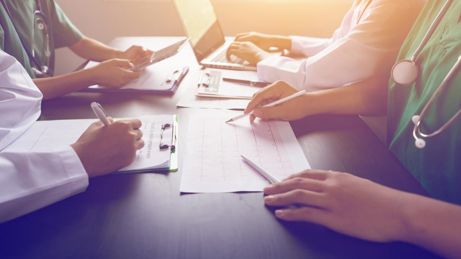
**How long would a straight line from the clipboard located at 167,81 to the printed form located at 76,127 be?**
26.9 cm

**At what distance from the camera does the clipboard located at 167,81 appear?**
79.8 cm

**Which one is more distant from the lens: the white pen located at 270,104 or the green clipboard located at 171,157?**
the white pen

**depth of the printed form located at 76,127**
59.2 cm

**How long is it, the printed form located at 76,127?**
28.9 cm

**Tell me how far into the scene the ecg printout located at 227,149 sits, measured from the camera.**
54.2 cm

